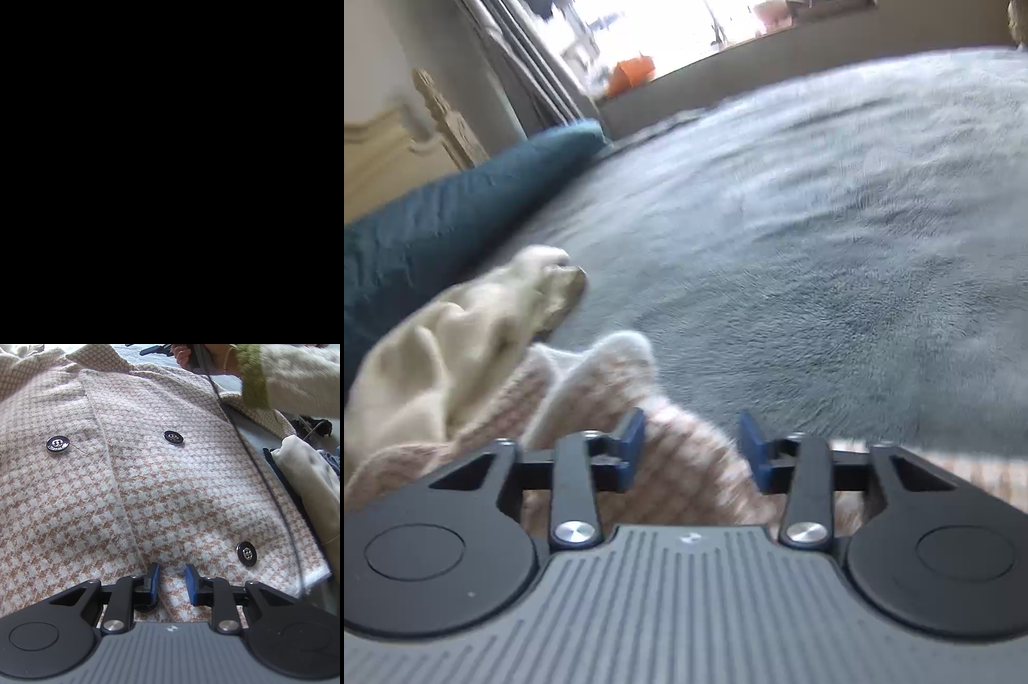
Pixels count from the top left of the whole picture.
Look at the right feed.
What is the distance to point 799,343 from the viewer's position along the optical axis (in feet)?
0.831

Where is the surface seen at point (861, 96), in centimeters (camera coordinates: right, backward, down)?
(30.9, -53.8, -42.8)

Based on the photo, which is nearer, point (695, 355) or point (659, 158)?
point (695, 355)

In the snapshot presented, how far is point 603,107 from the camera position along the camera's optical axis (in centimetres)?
160.1

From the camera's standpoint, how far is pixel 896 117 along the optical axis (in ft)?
1.403

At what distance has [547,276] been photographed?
1.528 ft

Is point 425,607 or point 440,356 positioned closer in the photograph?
point 425,607

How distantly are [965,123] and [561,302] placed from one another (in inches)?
22.02

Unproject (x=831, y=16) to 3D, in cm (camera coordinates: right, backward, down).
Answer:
(57.8, -107.0, -128.5)

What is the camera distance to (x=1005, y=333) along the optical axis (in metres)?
0.176

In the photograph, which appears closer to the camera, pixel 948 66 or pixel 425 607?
pixel 425 607

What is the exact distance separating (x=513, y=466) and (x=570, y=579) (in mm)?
39

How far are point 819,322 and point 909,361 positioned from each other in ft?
0.236

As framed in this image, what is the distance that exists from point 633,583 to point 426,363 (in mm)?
427

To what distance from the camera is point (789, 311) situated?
10.92 inches

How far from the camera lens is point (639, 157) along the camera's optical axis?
0.853m

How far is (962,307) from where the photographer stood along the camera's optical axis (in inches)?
8.05
